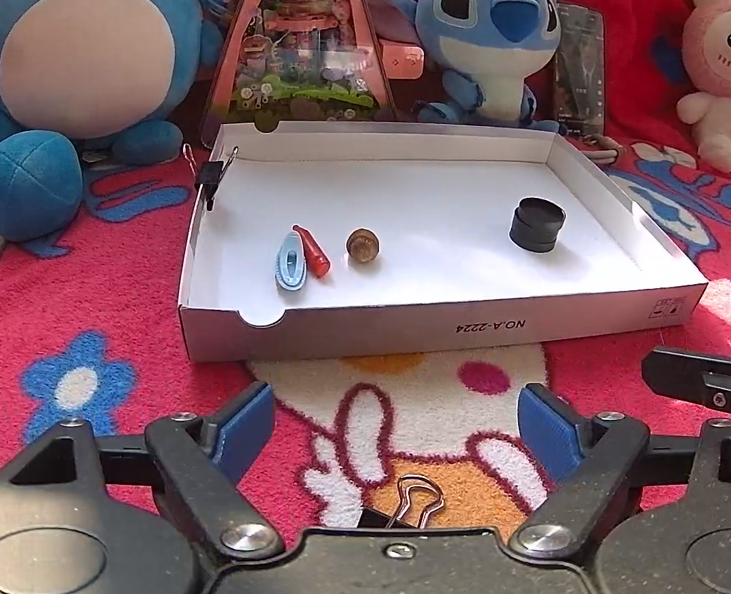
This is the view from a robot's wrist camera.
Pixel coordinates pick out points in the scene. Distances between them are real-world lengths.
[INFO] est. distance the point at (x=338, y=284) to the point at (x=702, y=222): 34 centimetres
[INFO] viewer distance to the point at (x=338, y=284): 29 centimetres
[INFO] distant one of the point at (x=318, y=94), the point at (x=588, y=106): The point at (x=588, y=106)
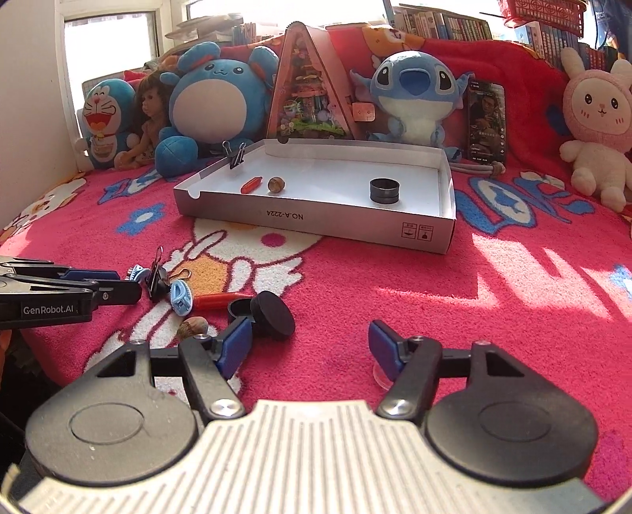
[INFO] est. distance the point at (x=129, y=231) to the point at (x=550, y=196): 57 centimetres
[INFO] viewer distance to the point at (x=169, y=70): 48 centimetres
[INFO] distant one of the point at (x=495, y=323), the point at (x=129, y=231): The point at (x=129, y=231)
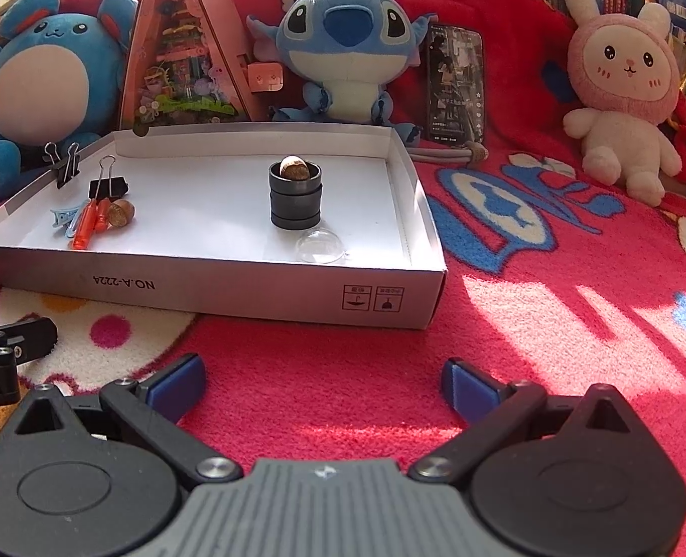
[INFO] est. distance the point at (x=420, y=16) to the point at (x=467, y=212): 29 centimetres
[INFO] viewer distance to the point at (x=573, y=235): 26 centimetres
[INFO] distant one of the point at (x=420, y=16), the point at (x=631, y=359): The point at (x=420, y=16)
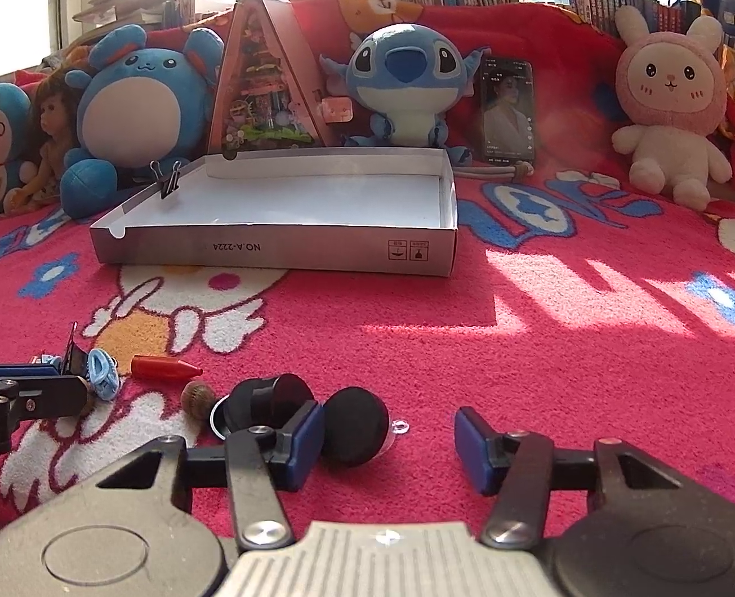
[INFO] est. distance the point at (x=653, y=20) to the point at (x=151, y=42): 76 centimetres
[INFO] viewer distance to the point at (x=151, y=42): 47 centimetres
